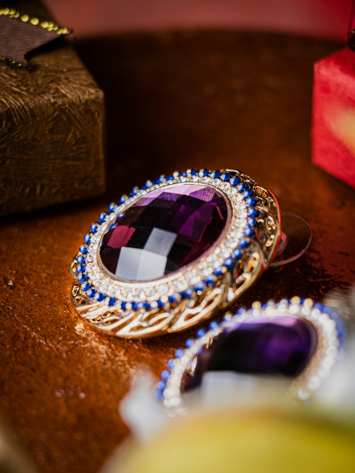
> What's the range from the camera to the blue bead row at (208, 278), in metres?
I'd say 0.089 m.
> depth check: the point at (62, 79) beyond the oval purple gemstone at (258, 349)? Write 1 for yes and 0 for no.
1
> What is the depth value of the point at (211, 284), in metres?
Somewhere near 0.089 m.
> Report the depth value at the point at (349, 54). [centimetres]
I'd estimate 11.4 cm.
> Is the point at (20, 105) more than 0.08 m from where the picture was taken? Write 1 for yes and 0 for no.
1
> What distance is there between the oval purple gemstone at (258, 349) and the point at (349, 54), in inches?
Roughly 2.0 in.
